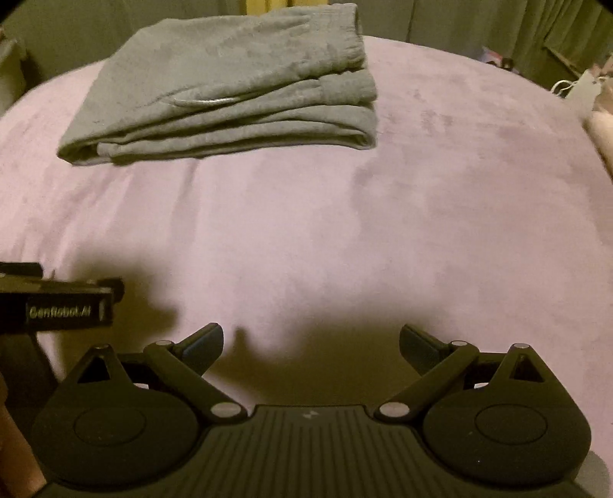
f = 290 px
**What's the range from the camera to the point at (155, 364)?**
approx. 7.1 cm

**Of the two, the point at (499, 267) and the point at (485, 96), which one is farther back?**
the point at (485, 96)

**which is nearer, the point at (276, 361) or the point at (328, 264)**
the point at (276, 361)

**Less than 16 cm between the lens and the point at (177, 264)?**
no

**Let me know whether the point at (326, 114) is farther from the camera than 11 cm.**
yes

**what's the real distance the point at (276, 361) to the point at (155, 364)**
approx. 12.0 cm

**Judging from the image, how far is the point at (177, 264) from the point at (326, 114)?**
approx. 17.7 cm

